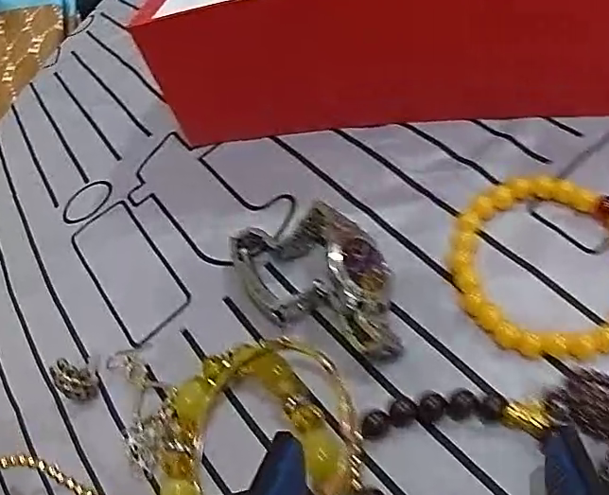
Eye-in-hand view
Pixel (105, 414) is at a depth of 187 millimetres.
Relative to the camera, pixel (200, 168) sits at a depth of 247 millimetres.
The camera sees pixel (183, 488) at a depth of 156 millimetres.
The 3D distance between pixel (505, 209) and pixel (462, 448) comes to 80 millimetres.
